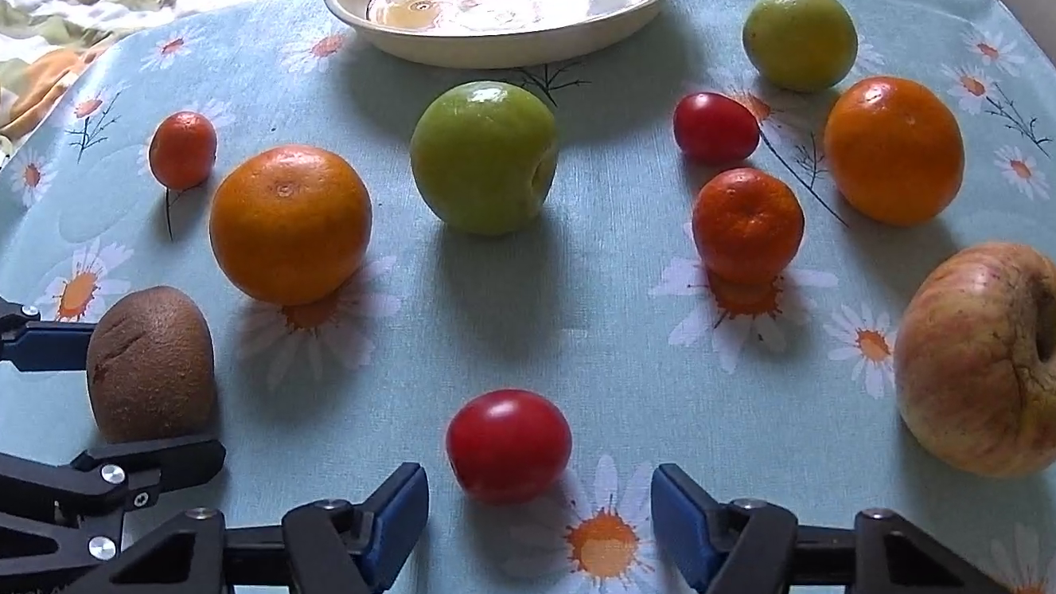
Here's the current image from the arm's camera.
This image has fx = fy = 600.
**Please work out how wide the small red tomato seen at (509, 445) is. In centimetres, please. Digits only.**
3.3

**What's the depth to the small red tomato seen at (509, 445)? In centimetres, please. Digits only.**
15.0

